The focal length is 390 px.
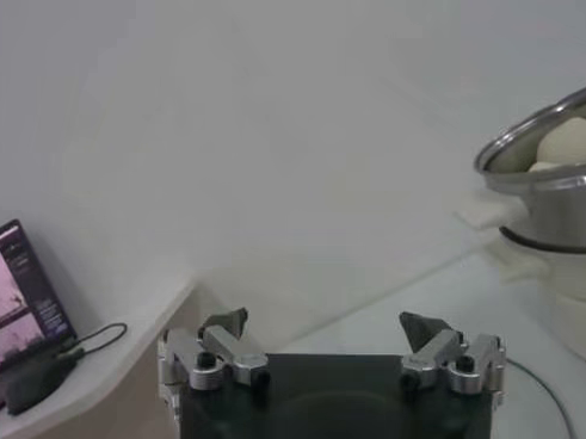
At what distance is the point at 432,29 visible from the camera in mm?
629

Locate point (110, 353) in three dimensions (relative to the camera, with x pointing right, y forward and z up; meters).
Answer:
(-0.255, 0.556, -0.187)

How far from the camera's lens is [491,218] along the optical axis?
1.143ft

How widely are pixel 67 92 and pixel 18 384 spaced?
485mm

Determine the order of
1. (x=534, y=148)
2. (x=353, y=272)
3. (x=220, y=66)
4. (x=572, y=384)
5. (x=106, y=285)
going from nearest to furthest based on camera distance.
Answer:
(x=572, y=384)
(x=534, y=148)
(x=220, y=66)
(x=353, y=272)
(x=106, y=285)

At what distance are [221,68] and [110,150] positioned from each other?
0.26 m

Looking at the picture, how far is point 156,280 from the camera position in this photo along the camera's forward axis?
77.8 cm

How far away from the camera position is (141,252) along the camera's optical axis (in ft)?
2.52

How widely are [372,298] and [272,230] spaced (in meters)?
0.23

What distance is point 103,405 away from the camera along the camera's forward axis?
1.733ft

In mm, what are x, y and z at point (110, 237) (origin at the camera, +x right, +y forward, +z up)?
(-351, 769, -36)

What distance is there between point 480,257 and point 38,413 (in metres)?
0.68

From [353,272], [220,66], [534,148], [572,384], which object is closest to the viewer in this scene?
[572,384]

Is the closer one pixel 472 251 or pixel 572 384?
pixel 572 384

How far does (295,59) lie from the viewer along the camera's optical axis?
2.173 feet

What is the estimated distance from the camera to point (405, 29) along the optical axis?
634 mm

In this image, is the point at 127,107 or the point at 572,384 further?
the point at 127,107

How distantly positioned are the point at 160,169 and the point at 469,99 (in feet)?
1.82

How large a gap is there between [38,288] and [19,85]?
1.234ft

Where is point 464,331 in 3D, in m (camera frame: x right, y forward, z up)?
(0.238, 0.530, -0.154)

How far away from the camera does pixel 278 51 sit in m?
0.66

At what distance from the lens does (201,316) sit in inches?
30.91

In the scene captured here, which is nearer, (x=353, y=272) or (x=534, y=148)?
(x=534, y=148)
